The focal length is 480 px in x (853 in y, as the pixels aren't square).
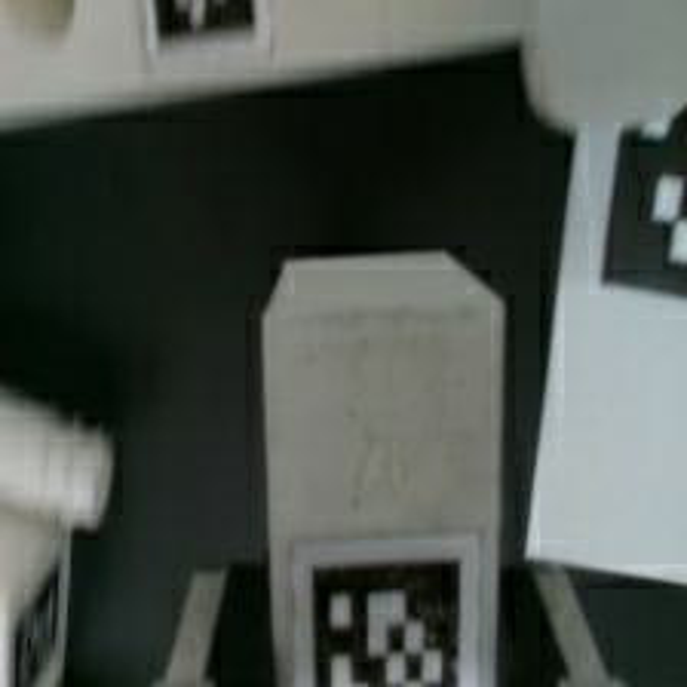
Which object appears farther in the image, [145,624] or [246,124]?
[145,624]

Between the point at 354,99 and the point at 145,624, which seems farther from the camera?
the point at 145,624

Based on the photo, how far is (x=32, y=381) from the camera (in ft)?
0.472

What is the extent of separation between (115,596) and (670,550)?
17.3 centimetres

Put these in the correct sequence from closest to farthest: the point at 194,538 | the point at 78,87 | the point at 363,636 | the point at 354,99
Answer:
the point at 363,636 → the point at 78,87 → the point at 354,99 → the point at 194,538

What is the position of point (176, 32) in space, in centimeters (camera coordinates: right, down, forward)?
(-3.5, -3.5, 9.8)

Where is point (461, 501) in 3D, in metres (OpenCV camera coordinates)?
(0.016, 0.013, 0.068)

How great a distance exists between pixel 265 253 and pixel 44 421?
0.063 metres

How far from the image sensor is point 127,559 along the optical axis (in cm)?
15.4

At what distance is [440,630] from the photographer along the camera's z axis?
0.071 m

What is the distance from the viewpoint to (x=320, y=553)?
0.226ft

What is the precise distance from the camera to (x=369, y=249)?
13.4cm

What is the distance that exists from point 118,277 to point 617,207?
0.138 meters

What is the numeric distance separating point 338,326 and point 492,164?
8.0 cm

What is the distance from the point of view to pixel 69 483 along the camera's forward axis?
12.6 cm

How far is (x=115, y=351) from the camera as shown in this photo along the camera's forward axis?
0.464ft

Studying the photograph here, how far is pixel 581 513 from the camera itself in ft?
0.480

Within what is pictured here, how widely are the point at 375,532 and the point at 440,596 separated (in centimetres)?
1.1

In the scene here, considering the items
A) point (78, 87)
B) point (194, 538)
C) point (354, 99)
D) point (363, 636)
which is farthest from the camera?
point (194, 538)

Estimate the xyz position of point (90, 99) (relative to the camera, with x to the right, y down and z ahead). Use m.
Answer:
(-0.053, -0.028, 0.101)

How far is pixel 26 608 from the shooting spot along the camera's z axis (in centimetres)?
13.3

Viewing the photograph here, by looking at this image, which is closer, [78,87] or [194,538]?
[78,87]

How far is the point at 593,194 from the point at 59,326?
5.92 inches
